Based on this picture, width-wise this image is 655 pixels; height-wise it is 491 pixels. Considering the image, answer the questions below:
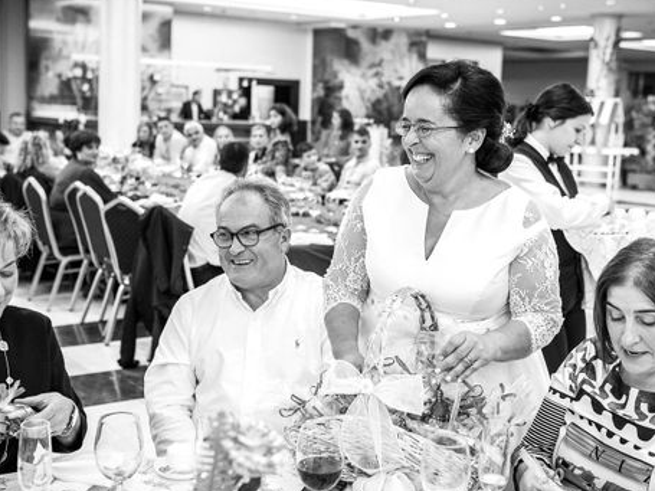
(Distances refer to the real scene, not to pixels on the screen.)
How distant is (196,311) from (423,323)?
70cm

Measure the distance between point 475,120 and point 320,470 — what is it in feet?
3.93

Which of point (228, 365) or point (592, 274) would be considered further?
point (592, 274)

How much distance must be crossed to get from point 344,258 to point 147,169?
24.8ft

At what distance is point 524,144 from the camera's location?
4.04m

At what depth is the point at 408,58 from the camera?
24.3 meters

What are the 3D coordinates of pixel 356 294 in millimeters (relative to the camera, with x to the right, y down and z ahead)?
(85, 144, 2636)

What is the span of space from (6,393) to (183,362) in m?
0.56

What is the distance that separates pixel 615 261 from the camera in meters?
1.99

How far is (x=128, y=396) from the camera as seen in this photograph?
203 inches

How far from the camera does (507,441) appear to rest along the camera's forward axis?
6.24ft

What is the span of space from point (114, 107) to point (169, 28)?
7.42 m

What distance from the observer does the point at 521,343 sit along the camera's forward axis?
7.90ft

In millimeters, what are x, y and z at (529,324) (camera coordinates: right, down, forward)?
(553, 217, 2454)

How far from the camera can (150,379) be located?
99.6 inches

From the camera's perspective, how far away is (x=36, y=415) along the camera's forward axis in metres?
2.06

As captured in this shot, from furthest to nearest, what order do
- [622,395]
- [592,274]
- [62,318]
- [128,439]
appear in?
1. [62,318]
2. [592,274]
3. [622,395]
4. [128,439]

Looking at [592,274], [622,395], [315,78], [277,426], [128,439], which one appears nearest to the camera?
[128,439]

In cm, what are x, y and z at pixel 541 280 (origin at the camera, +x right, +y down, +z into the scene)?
(60, 10, 250)

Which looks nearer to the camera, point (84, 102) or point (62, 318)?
point (62, 318)

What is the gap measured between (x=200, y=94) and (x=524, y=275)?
19364mm

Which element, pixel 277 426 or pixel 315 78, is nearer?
pixel 277 426

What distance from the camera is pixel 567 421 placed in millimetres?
2079
